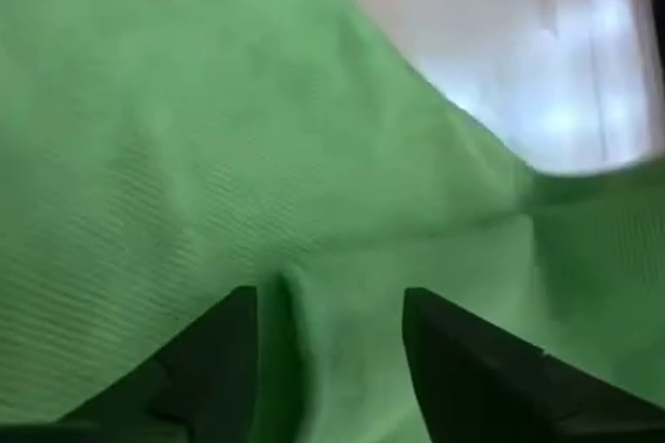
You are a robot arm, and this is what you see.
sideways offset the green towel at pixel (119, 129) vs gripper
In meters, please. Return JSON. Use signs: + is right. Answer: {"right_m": -0.050}
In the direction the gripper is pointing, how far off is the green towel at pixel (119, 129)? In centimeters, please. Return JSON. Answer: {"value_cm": 2.4}
